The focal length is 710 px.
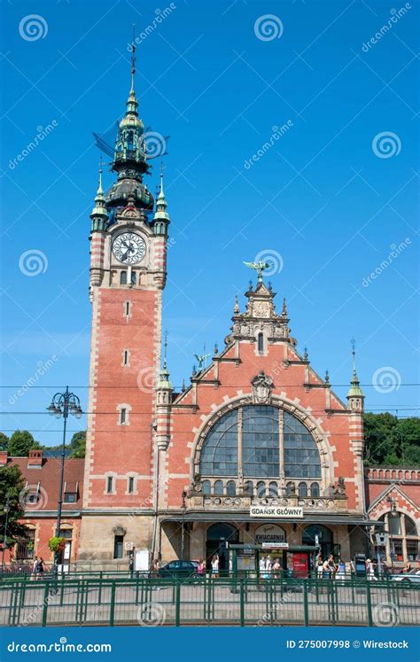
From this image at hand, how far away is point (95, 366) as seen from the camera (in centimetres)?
4688

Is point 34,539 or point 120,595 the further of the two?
point 34,539

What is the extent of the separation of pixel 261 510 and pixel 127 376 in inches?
495

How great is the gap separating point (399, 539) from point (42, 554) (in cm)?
2391

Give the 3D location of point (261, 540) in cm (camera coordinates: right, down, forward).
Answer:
(317, 1279, 4325)

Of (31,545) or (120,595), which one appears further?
(31,545)

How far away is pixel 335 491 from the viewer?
44.5 meters

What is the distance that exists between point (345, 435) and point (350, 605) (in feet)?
84.4

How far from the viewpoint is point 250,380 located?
153 feet

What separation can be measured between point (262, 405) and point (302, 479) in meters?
5.40

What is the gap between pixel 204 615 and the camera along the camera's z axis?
21.0 meters

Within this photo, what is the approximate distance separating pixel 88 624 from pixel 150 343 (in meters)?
28.6

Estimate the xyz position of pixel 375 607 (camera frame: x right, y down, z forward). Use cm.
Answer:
(493, 824, 2108)

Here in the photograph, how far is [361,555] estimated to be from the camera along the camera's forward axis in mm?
41938

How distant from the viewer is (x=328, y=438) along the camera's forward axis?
46281 millimetres

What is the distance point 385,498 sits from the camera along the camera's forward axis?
46125 millimetres

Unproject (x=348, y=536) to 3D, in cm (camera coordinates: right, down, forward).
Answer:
(858, 1271, 4372)

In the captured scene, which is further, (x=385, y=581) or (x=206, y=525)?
(x=206, y=525)

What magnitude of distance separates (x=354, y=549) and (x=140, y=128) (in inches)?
1399

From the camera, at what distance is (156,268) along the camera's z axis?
163 ft

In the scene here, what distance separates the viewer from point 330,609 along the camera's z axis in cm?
2120
